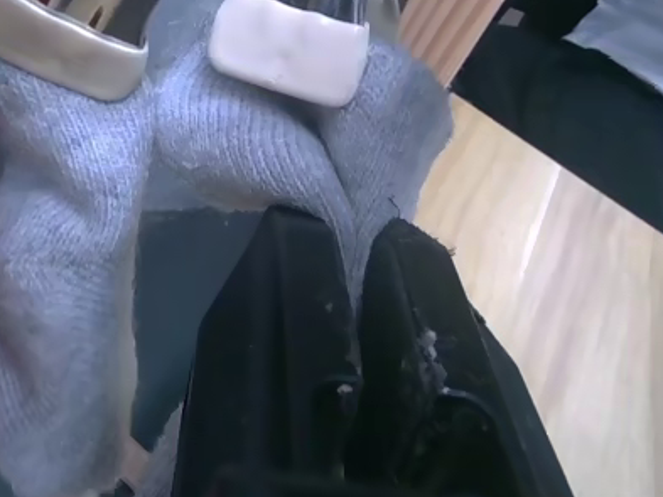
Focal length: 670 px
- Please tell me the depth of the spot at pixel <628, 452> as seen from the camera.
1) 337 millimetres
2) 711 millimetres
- 1
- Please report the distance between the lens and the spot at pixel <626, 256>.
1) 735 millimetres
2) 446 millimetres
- 2
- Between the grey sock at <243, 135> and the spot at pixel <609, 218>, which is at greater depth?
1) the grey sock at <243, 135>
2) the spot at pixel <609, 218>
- 2
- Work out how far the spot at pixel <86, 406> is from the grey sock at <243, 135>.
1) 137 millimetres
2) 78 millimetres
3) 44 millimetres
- 3
